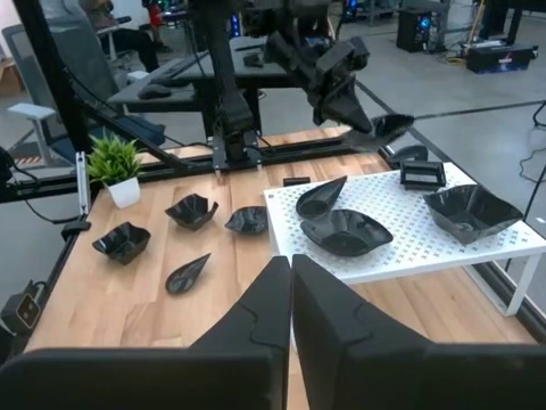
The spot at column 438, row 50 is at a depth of 472.7 cm.
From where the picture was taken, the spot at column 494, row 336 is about 51.0 cm away.
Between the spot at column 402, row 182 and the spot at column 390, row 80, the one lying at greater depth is the spot at column 390, row 80.
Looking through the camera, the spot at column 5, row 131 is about 355.2 cm away.
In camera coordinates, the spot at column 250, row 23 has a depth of 56.7 cm.
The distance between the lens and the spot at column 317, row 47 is 54.1 cm.
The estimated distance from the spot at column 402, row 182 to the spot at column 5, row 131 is 420.5 cm.
